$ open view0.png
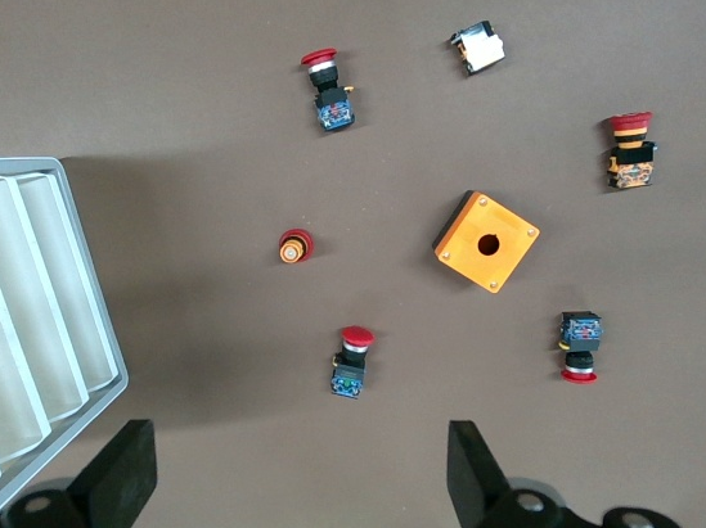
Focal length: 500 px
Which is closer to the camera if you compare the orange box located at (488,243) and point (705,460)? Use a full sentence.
Checking the orange box located at (488,243) against point (705,460), the one with less depth is the orange box located at (488,243).

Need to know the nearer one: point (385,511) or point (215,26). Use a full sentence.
Comparing point (385,511) with point (215,26), the nearer to the camera is point (215,26).

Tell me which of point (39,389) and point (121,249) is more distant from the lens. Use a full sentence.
Given point (39,389) and point (121,249), the farther one from the lens is point (121,249).

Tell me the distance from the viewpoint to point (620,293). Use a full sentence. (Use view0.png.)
The distance between the lens and point (620,293) is 571 mm.

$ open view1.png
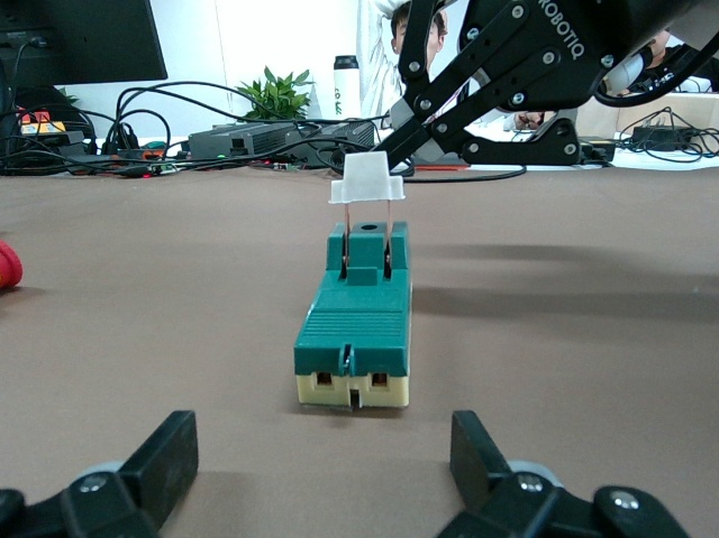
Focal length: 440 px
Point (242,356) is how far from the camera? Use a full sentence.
Point (242,356) appears at a camera distance of 213 mm.

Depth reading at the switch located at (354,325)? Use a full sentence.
The camera sees the switch located at (354,325) at a depth of 177 mm.

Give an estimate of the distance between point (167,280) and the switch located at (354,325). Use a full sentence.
The distance from point (167,280) to the switch located at (354,325) is 181 mm.

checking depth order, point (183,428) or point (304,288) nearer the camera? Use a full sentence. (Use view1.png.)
Between point (183,428) and point (304,288), the one more in the foreground is point (183,428).

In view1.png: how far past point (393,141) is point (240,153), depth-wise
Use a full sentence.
The distance from the camera to point (240,153) minus the distance to point (393,141) comes out to 500 mm.

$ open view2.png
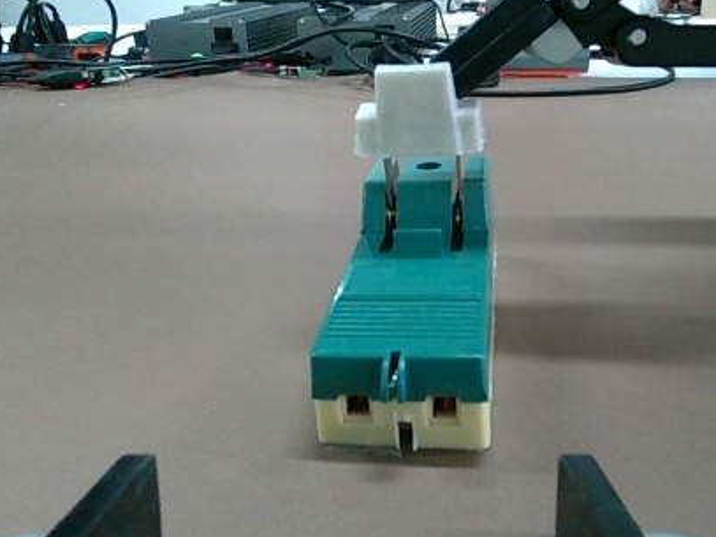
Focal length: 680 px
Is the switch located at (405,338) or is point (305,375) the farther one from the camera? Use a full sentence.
Between the switch located at (405,338) and point (305,375), the greater distance from the camera belongs to point (305,375).

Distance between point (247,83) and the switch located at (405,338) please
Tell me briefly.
Straight-line distance, point (247,83) to the switch located at (405,338): 561 mm.

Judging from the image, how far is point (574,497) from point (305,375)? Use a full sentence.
The vector from point (574,497) to point (305,375) has a length of 97 mm.

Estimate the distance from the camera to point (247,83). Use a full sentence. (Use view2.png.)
The picture puts point (247,83) at a depth of 680 mm.

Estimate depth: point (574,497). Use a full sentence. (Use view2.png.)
The z-distance from the camera to point (574,497) is 136 mm.

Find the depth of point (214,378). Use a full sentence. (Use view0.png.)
The distance from the camera to point (214,378) is 612 mm.

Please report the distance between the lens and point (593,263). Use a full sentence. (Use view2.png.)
Point (593,263) is at a depth of 266 mm.

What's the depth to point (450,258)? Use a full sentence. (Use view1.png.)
Along the camera's viewing axis, point (450,258) is 322 mm out.

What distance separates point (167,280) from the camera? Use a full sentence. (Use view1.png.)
The camera sees point (167,280) at a depth of 301 mm.

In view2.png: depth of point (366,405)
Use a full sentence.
From the lens, point (366,405) is about 175 mm away.

